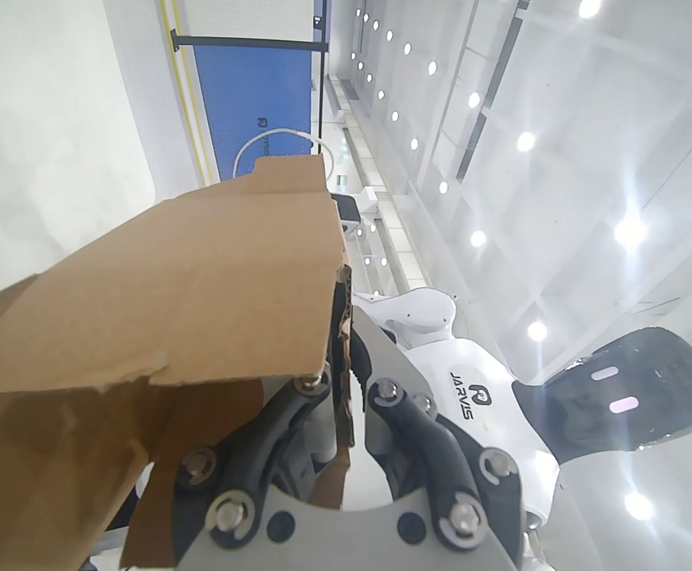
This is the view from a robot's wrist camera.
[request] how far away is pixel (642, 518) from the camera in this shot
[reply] 274.1 cm
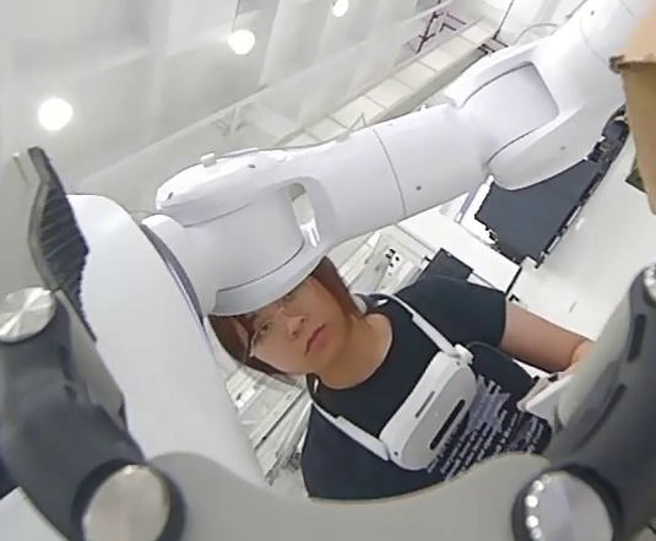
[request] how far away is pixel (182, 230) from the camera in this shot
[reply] 47.9 cm
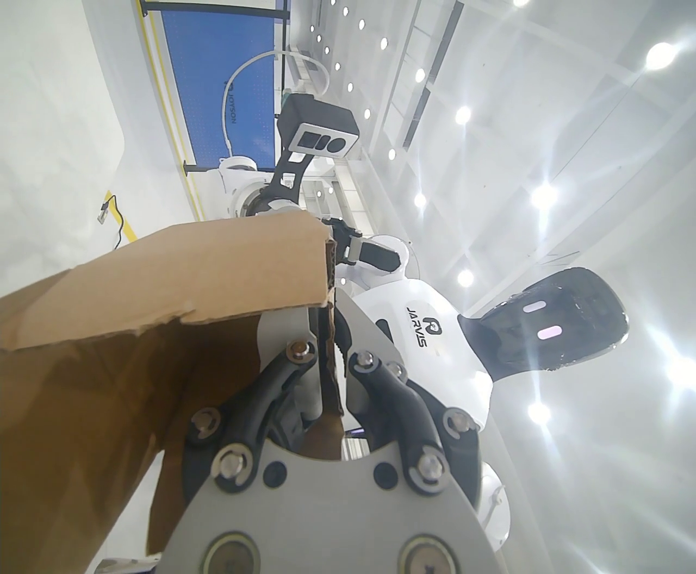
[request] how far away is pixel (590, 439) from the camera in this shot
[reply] 285.8 cm
